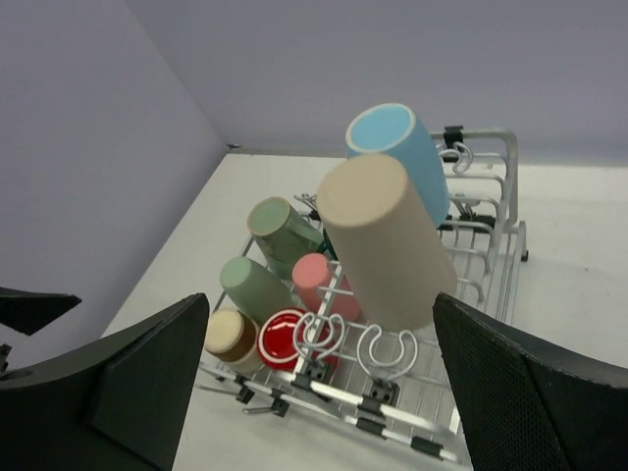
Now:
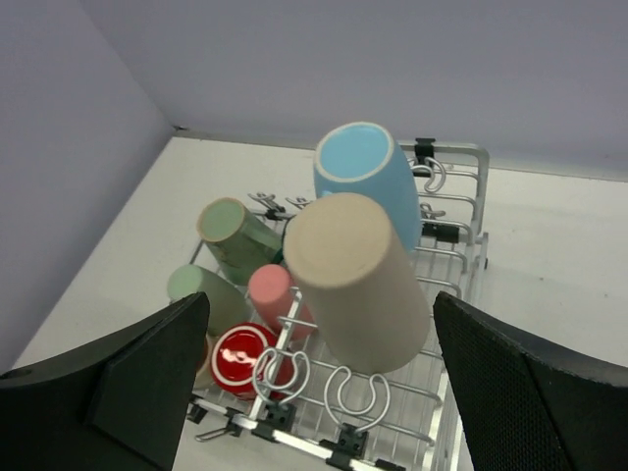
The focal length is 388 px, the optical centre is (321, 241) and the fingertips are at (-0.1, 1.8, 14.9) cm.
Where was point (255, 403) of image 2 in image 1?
[297, 364]
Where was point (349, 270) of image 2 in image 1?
[370, 211]
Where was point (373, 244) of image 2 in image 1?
[389, 189]
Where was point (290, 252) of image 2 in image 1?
[320, 202]
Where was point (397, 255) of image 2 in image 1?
[416, 204]
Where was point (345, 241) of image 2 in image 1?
[366, 188]
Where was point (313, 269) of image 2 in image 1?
[340, 214]
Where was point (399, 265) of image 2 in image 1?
[419, 215]
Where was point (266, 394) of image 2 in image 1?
[307, 355]
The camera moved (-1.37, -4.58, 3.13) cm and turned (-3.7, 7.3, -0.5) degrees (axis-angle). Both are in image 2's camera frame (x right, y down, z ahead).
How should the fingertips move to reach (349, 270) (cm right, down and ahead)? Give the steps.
Match in image 1: (370, 211)
Lens distortion: small
Corrected for the turn = (370, 211) rotated by (3.7, -7.3, 0.5) degrees = (321, 186)
Parallax in y = 186 - 270 = -84 px
Pixels from centre = 186 - 241 = -55 px
Depth = (focal length * move down - pixels from centre * move ahead) / parallax = (388 * (-4.58) - (-55) * 3.13) / (-84) = (-1777.04 - (-172.15)) / (-84) = -1604.89 / (-84) = 19.1 cm
Right of the camera = (x - centre x) * depth / focal length = (349 - 321) * 19.1 / 388 = 1.4 cm
Down from the camera = (y - centre y) * depth / focal length = (270 - 241) * 19.1 / 388 = 1.4 cm
From the fingertips = (right, down, depth) - fingertips = (1.4, 1.4, 19.1) - (-0.1, 1.8, 14.9) = (1.5, -0.4, 4.2) cm
Between the fingers? no
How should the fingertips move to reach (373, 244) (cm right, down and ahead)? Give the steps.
Match in image 1: (389, 189)
Lens distortion: small
Corrected for the turn = (389, 189) rotated by (3.7, -7.3, 0.5) degrees = (340, 165)
Parallax in y = 165 - 244 = -79 px
Pixels from centre = 165 - 241 = -76 px
Depth = (focal length * move down - pixels from centre * move ahead) / parallax = (388 * (-4.58) - (-76) * 3.13) / (-79) = (-1777.04 - (-237.88)) / (-79) = -1539.16 / (-79) = 19.5 cm
Right of the camera = (x - centre x) * depth / focal length = (373 - 321) * 19.5 / 388 = 2.6 cm
Down from the camera = (y - centre y) * depth / focal length = (244 - 241) * 19.5 / 388 = 0.2 cm
From the fingertips = (right, down, depth) - fingertips = (2.6, 0.2, 19.5) - (-0.1, 1.8, 14.9) = (2.7, -1.6, 4.6) cm
Between the fingers? no
